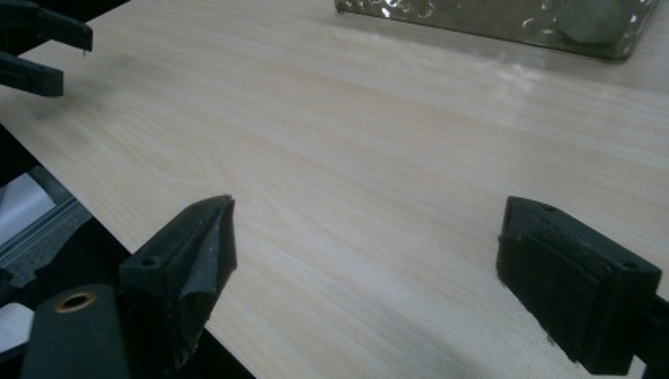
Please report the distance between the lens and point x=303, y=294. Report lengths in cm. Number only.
16.2
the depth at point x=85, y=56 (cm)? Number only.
39.7
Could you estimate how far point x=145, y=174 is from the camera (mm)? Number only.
240
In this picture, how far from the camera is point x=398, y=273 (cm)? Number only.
16.0
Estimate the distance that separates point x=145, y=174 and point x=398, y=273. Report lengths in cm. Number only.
18.8
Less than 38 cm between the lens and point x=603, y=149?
yes
